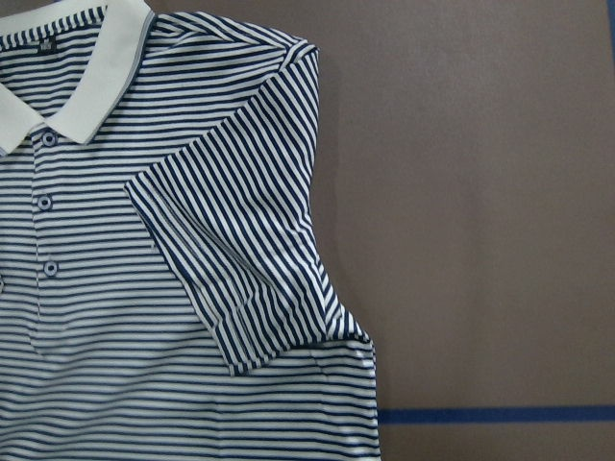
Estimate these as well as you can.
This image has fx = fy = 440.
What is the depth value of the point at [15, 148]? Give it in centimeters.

34.0

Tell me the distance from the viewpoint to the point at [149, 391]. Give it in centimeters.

30.9

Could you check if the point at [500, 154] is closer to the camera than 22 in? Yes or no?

yes

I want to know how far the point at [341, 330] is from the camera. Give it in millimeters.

284

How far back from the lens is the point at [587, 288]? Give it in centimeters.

27.7

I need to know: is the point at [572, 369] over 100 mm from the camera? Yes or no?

yes

